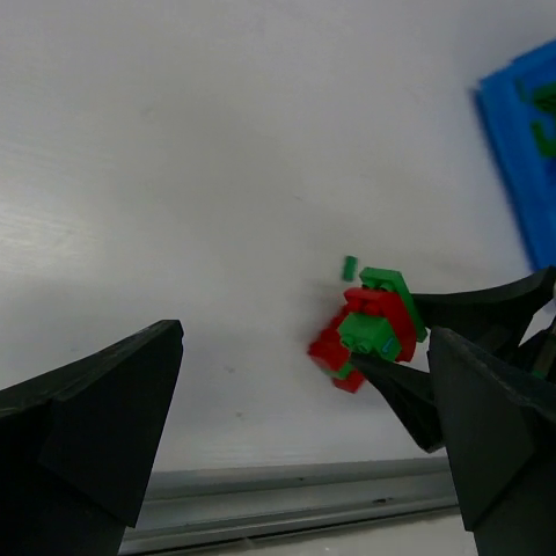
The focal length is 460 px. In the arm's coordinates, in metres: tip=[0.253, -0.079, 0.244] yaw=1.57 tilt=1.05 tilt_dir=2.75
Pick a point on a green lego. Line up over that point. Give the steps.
Green lego: pixel (365, 335)
Where the gripper would land: (142, 314)
Offset right in the image ≈ 0.111 m
Offset up in the image ≈ -0.010 m
Image right, in the arm's axes = (cos(yaw), sin(yaw)) = (cos(1.57), sin(1.57)) = (0.001, 1.000)
Image up, in the arm's axes = (-sin(yaw), cos(yaw)) = (-1.000, 0.001)
Move = offset right * image right + offset up * image up = 0.111 * (0.001, 1.000) + (-0.010) * (-1.000, 0.001) = (0.010, 0.111) m
New position = tip + move = (0.253, -0.079) + (0.010, 0.111) = (0.263, 0.032) m
Length of the move = sqrt(0.010^2 + 0.111^2) = 0.111 m
Lined up before the move (within 0.02 m)? 0.111 >= 0.02, so no
